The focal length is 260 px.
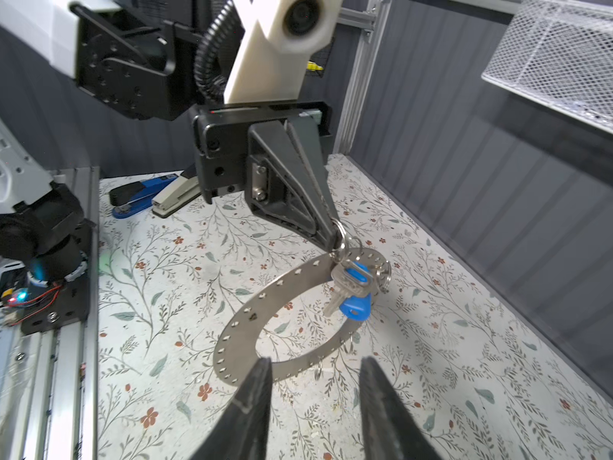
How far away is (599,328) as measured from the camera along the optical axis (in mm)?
450

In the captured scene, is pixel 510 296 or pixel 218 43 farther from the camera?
pixel 510 296

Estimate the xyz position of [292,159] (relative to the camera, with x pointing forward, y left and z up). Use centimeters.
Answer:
(15.2, 0.8, 3.9)

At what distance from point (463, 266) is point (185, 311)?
2.002 ft

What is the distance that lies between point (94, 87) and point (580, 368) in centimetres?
84.2

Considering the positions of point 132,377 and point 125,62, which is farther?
point 132,377

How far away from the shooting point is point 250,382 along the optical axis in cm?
7.9

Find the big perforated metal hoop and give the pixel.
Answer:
(241,318)

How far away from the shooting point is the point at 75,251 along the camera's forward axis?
422 millimetres

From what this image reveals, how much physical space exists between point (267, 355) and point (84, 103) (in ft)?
2.066

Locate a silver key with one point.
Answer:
(338, 286)

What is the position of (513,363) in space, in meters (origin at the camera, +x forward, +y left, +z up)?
(0.453, -0.374, -0.225)

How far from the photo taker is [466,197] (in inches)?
24.15

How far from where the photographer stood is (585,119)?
0.330 meters

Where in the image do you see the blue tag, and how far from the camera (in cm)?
(356, 309), 15.3 cm

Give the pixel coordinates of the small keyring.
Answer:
(340, 232)

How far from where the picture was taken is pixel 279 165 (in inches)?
5.90

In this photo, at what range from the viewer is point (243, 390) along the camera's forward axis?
0.076 metres

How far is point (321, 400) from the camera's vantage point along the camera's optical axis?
0.370 meters

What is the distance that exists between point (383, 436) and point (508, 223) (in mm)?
641

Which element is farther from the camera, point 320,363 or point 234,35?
point 320,363
